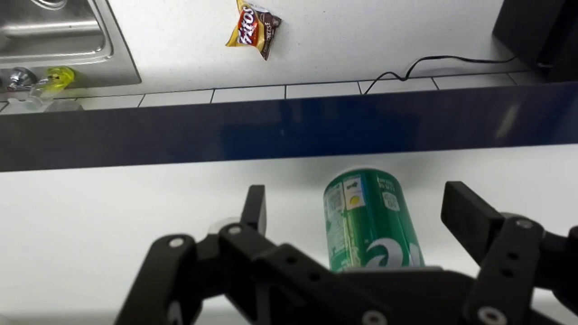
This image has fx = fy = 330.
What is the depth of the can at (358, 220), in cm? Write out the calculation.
True size ~ 5.3 cm
Opposite edges: (325, 223), (409, 216)
Size in pixels = sqrt((409 - 325)**2 + (223 - 216)**2) = 84 px
Distance = focal length * true size / size in pixels = 330 * 5.3 / 84 = 20.8 cm
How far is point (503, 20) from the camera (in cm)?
78.3
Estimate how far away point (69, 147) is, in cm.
24.8
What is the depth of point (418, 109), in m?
0.258
